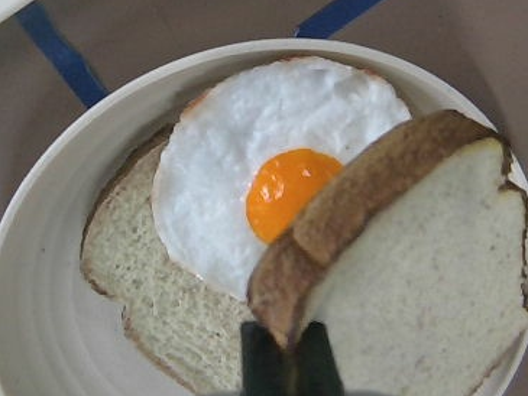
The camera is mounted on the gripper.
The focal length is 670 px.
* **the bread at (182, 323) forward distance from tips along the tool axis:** 7.5 cm
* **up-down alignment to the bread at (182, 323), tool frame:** Down 2.2 cm
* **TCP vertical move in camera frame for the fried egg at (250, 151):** Up
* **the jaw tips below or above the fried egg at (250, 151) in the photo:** Below
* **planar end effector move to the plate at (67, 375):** Left 7.3 cm and down 4.5 cm
